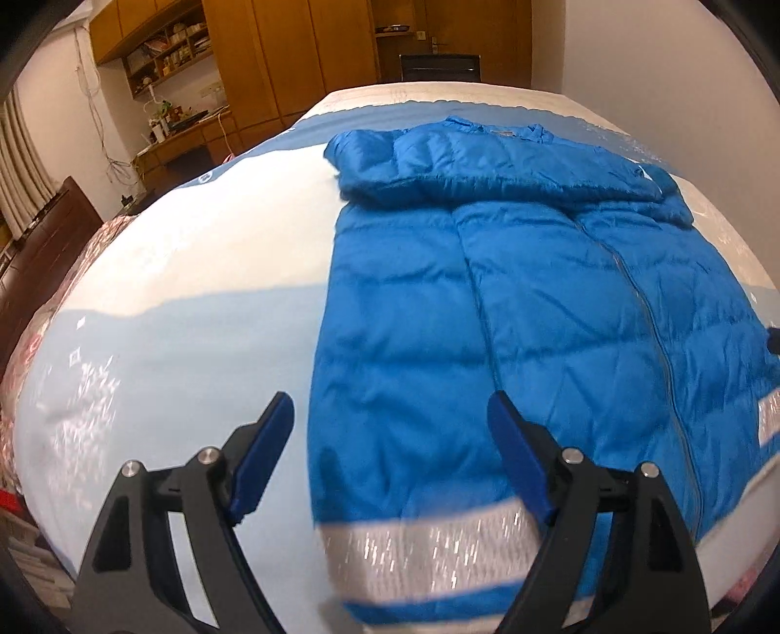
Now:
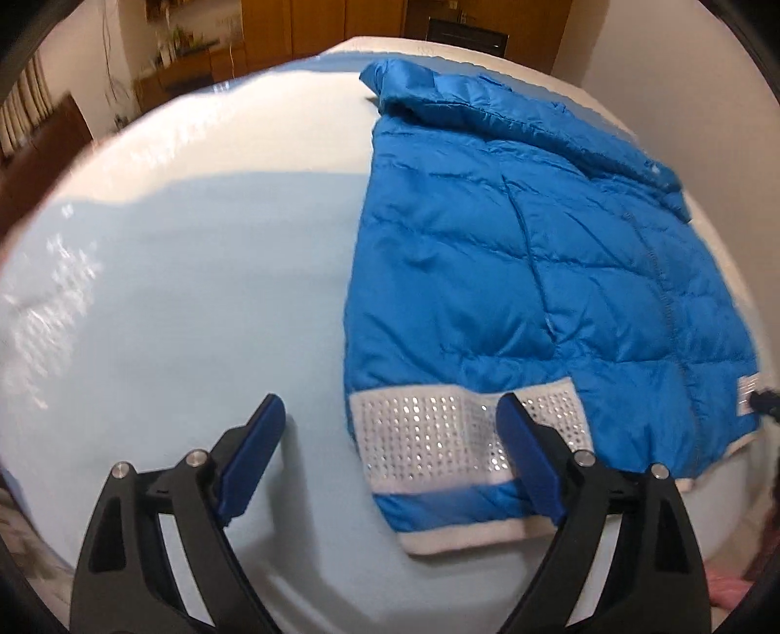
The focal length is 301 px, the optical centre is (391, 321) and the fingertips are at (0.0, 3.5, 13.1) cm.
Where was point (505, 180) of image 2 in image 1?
[468, 263]
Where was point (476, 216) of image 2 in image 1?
[429, 327]
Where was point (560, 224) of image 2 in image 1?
[528, 307]
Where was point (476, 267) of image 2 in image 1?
[423, 396]
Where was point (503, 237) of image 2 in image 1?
[460, 345]
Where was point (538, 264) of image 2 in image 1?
[501, 368]
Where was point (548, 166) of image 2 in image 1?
[519, 226]
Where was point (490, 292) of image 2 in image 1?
[437, 424]
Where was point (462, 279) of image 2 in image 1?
[409, 412]
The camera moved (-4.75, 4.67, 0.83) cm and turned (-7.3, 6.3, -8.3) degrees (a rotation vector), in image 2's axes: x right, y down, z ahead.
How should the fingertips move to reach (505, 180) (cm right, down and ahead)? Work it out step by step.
Match in image 1: (468, 263)
Lens distortion: too large to triangulate
Estimated depth ≈ 19.7 cm
Right of the camera ≈ 8.6 cm
Down from the camera ≈ -10.6 cm
Offset = (right, down, depth) − fingertips = (8.6, -10.6, 19.7) − (0.0, 3.5, 13.1) = (8.6, -14.1, 6.6) cm
Between the fingers? no
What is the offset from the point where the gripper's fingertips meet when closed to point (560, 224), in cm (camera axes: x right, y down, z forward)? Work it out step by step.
Match in image 1: (528, 307)
Lens distortion: too large to triangulate
Estimated depth ≈ 17.8 cm
Right of the camera ≈ 11.8 cm
Down from the camera ≈ -6.7 cm
Offset = (right, down, depth) − fingertips = (11.8, -6.7, 17.8) − (0.0, 3.5, 13.1) = (11.8, -10.2, 4.7) cm
Between the fingers? no
